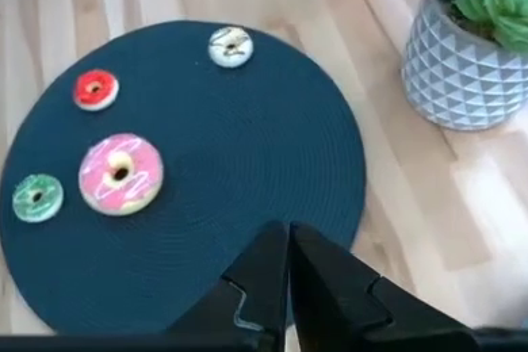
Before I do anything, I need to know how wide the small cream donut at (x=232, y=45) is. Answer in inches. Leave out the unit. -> 1.9
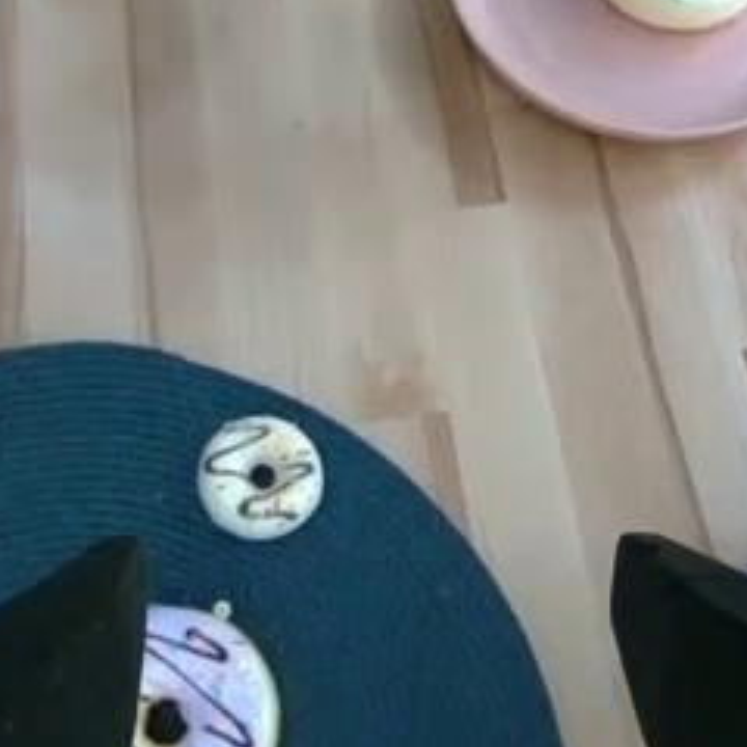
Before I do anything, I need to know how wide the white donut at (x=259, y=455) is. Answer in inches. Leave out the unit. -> 1.9
